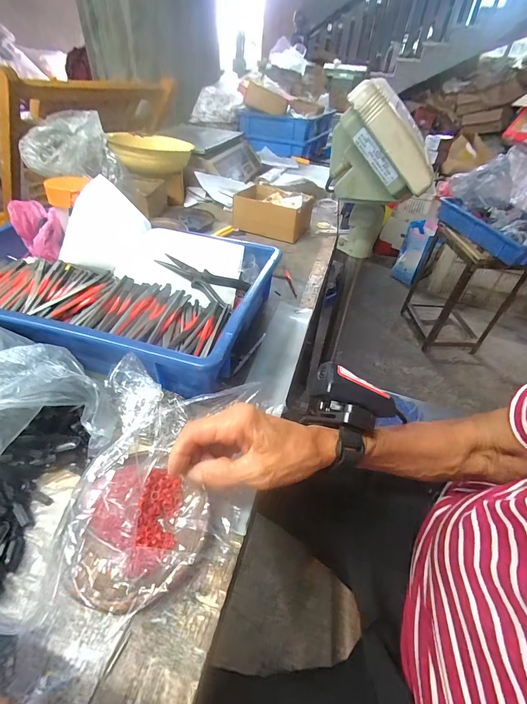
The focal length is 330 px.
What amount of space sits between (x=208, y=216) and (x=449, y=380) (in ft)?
3.565

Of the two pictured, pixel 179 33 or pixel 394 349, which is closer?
pixel 179 33

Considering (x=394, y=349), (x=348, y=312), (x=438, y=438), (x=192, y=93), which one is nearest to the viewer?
(x=438, y=438)

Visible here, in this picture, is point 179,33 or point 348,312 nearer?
point 179,33

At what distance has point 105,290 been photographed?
405mm

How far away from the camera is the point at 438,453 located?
0.999 ft

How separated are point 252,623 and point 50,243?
845 millimetres

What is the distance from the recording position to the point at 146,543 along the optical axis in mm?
247

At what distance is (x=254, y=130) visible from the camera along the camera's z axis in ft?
3.879

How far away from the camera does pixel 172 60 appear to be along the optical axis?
1.012m

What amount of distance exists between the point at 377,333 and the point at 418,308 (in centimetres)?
29.1

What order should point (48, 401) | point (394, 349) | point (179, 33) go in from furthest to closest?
point (394, 349), point (179, 33), point (48, 401)

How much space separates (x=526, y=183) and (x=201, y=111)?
136.3 centimetres

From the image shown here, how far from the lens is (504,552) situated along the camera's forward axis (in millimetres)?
222

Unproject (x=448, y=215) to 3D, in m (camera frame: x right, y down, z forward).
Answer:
(0.715, -0.528, 1.262)

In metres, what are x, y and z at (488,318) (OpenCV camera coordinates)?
(1.138, -0.170, 1.649)

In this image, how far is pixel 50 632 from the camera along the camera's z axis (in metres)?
0.221

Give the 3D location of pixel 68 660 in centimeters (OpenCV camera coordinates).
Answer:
(-12.6, 19.9, 21.1)

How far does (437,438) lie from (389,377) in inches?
41.52

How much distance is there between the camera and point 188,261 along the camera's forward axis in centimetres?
52.0

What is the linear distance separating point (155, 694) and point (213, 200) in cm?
83.3

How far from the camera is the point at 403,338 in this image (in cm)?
149.2

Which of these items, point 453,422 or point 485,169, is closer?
point 453,422
